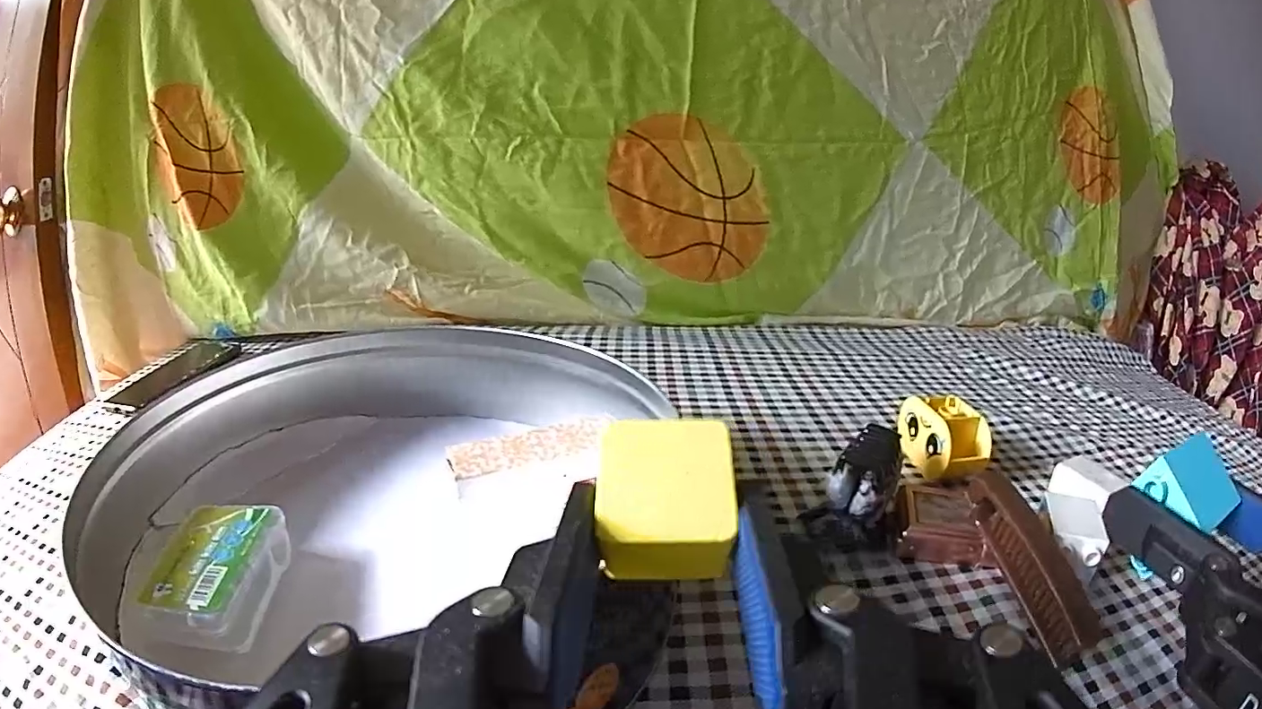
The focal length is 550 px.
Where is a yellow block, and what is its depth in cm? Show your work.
Pixel: (668, 496)
Edges: (665, 419), (665, 581)
Size in pixels = 581 - 419 = 162 px
Real size ~ 3.5 cm
Distance from the camera = focal length * real size / size in pixels = 550 * 3.5 / 162 = 11.9 cm
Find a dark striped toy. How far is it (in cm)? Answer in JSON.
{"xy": [865, 487], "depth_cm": 21.2}
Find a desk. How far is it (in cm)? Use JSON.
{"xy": [861, 375], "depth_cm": 44.9}
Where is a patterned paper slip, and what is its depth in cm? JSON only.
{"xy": [525, 451], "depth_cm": 22.1}
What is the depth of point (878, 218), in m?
0.525
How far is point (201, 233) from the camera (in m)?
0.396
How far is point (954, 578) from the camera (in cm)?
21.1
